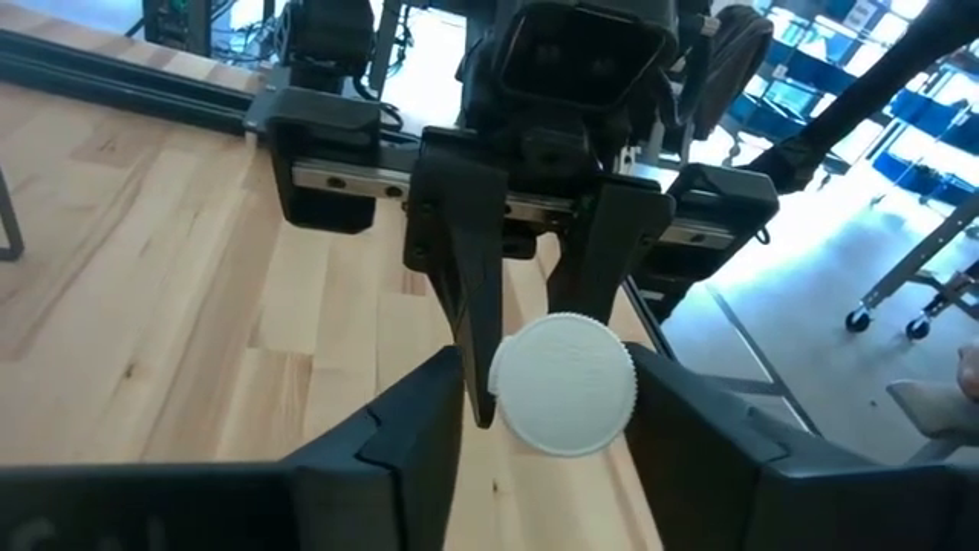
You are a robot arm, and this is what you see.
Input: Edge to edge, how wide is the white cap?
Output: 1.0 inches
